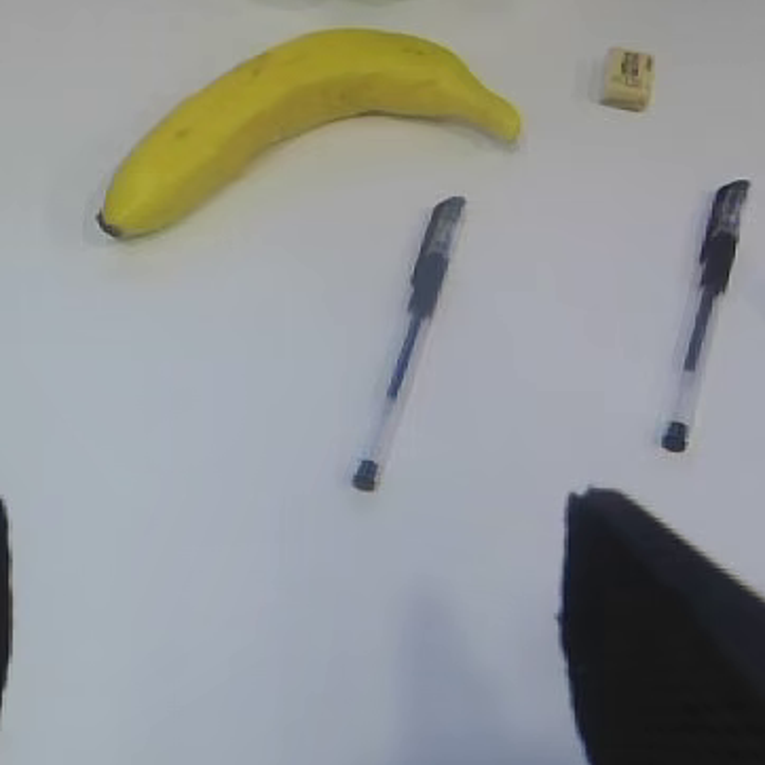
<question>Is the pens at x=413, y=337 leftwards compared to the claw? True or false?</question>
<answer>false</answer>
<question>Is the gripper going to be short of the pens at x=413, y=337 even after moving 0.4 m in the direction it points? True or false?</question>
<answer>false</answer>
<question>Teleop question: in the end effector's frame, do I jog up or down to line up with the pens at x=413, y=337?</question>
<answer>down</answer>
